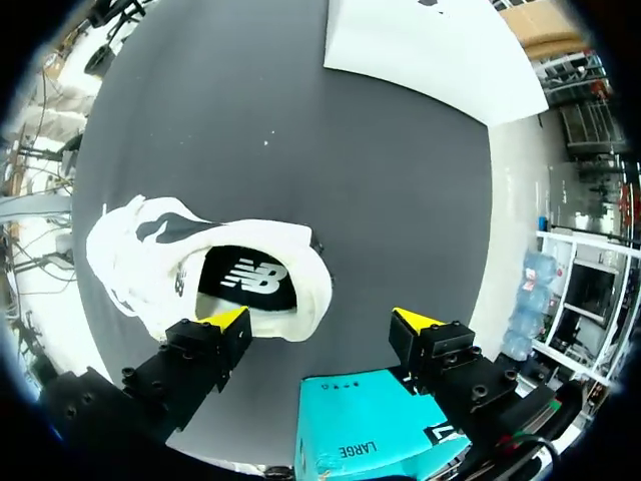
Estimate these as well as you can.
(1) Taking depth into account, what's the distance between the point at column 483, row 128 and the point at column 445, row 116?
Solution: 4.0 inches
(2) Taking depth into account, what's the distance between the point at column 436, row 330 and the point at column 241, row 377?
Solution: 10.6 inches
(3) Taking depth into account, what's the distance between the point at column 445, row 350 and the point at column 352, row 94?
Solution: 10.4 inches
(4) What is the depth value of the point at column 287, row 385?
Solution: 9.6 inches
(5) Going by depth from the camera, is the point at column 241, row 377 the nearer one relative to the point at column 436, row 330? (Y/N)
Solution: N
